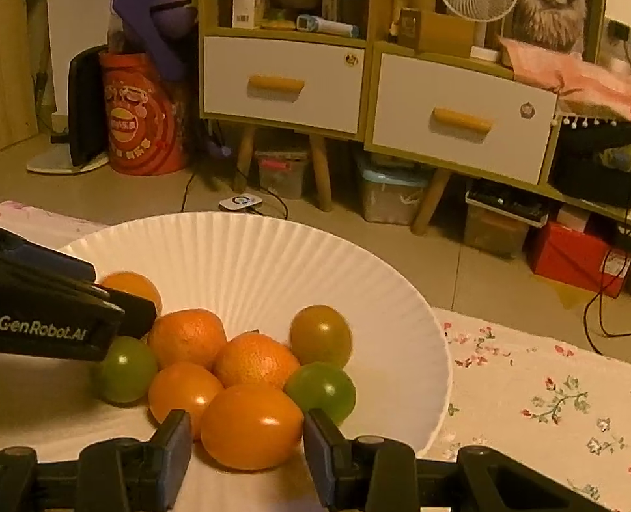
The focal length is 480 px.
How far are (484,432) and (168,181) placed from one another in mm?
1158

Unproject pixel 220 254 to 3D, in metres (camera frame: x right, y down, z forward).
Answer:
(-0.055, -0.001, 0.278)

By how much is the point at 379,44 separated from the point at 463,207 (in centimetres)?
41.1

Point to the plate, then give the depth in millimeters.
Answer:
(250,251), 281 millimeters

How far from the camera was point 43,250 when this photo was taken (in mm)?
194

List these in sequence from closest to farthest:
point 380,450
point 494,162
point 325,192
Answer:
1. point 380,450
2. point 494,162
3. point 325,192

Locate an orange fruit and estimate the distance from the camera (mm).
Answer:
[251, 424], 163 mm

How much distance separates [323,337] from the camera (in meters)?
0.20

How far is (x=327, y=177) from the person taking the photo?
44.05 inches

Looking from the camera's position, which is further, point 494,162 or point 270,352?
point 494,162

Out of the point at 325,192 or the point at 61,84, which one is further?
the point at 61,84

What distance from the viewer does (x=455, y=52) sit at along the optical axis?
890 mm

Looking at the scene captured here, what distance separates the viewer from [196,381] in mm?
185

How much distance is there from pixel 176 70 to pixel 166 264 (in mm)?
1021

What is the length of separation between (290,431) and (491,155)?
2.943 ft

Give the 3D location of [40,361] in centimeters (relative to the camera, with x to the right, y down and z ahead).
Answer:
(-12.4, 4.6, 19.0)

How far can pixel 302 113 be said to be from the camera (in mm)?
1022

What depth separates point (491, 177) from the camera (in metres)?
0.95

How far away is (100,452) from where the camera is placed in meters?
0.08
